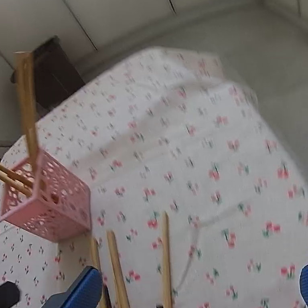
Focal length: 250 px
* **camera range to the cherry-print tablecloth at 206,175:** 0.269 m.
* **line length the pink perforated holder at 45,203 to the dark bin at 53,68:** 0.805 m.
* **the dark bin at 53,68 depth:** 0.879 m.
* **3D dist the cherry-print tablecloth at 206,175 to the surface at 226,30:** 0.905 m.
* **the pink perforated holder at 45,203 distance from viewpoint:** 0.238 m.
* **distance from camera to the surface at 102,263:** 0.264 m.
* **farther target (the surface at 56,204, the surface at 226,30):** The surface at 226,30.
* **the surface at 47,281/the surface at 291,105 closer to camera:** The surface at 47,281.
